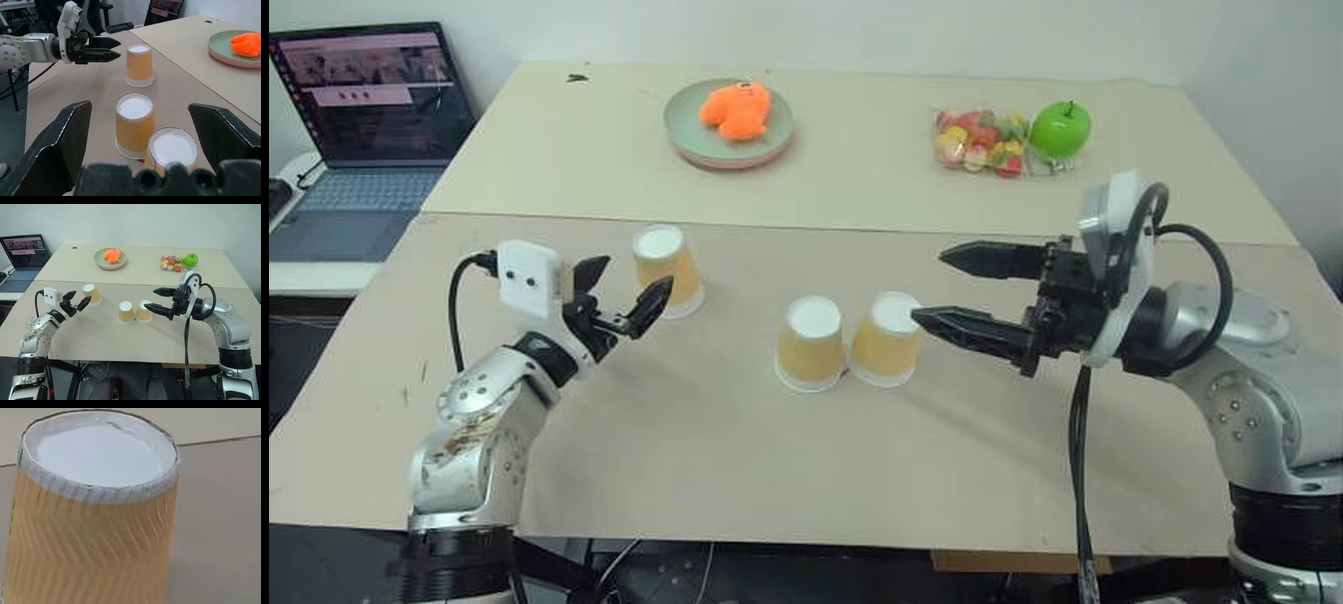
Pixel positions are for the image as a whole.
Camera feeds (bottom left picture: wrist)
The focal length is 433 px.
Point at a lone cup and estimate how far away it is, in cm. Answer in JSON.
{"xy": [92, 547], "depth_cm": 14.2}
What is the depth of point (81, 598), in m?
0.154
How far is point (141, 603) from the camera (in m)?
0.167
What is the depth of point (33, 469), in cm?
13.9
